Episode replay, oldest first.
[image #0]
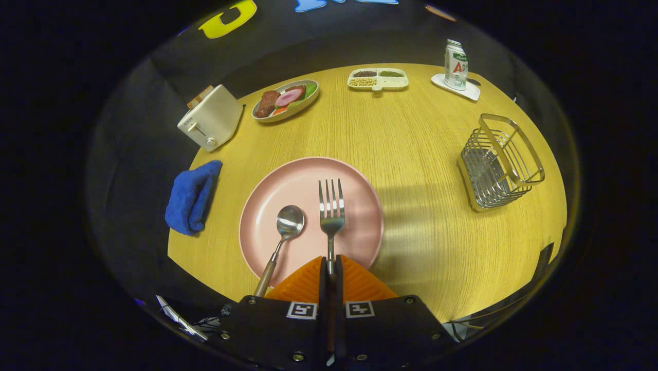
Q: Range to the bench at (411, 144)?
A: 0.243 metres
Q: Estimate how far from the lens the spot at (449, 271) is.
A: 0.152 metres
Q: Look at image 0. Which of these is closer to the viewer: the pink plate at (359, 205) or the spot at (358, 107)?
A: The pink plate at (359, 205)
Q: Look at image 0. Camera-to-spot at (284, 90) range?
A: 0.424 metres
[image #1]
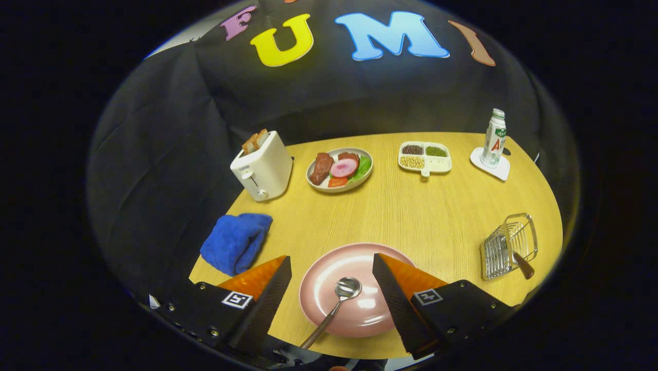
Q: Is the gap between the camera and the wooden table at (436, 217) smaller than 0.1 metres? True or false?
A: False
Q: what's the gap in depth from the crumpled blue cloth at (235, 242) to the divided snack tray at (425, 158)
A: 0.129 metres
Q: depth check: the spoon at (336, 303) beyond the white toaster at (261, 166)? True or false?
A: False
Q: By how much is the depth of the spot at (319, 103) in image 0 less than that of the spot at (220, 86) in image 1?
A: 0.191 metres
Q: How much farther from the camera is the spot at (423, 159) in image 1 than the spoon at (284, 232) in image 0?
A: 0.212 metres
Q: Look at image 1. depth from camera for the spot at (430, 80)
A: 0.397 metres
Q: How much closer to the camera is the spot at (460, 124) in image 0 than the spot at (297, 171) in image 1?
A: 0.351 metres
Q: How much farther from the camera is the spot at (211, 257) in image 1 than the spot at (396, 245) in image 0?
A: 0.101 metres
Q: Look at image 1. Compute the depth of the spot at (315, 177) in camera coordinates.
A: 0.478 metres
